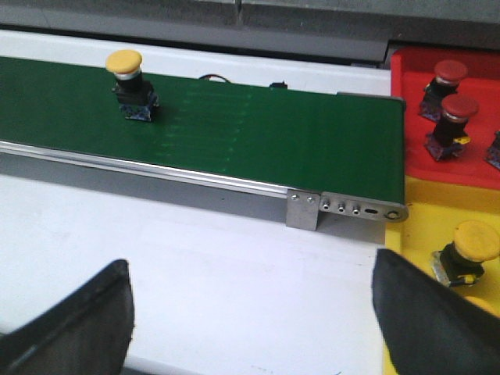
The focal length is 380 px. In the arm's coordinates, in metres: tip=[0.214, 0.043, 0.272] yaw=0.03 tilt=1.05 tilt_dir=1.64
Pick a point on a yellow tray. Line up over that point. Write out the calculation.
Yellow tray: at (426, 212)
Going straight down, the gripper lands: below the picture
Offset right in the picture ≈ 0.174 m
Offset up in the picture ≈ 0.194 m
Picture right, in the arm's axes = (cos(yaw), sin(yaw)) = (cos(0.03), sin(0.03)) = (1.000, 0.030)
Picture up, in the arm's axes = (-sin(yaw), cos(yaw)) = (-0.030, 1.000)
Move = offset right × picture right + offset up × picture up = 0.174 × (1.000, 0.030) + 0.194 × (-0.030, 1.000) = (0.168, 0.199) m
Goal = tip + move = (0.214, 0.043) + (0.168, 0.199) = (0.382, 0.242) m
Length of the move = √(0.168² + 0.199²) = 0.260 m
Already lined up (within 0.02 m)? 0.260 ≥ 0.02, so no
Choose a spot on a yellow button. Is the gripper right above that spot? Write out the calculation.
Yellow button: at (476, 241)
Going straight down, the gripper lands: below the picture
Offset right in the picture ≈ 0.172 m
Offset up in the picture ≈ 0.115 m
Picture right, in the arm's axes = (cos(yaw), sin(yaw)) = (cos(0.03), sin(0.03)) = (1.000, 0.030)
Picture up, in the arm's axes = (-sin(yaw), cos(yaw)) = (-0.030, 1.000)
Move = offset right × picture right + offset up × picture up = 0.172 × (1.000, 0.030) + 0.115 × (-0.030, 1.000) = (0.169, 0.120) m
Goal = tip + move = (0.214, 0.043) + (0.169, 0.120) = (0.383, 0.163) m
Length of the move = √(0.169² + 0.120²) = 0.207 m
Lined up (within 0.02 m)? 0.207 ≥ 0.02, so no
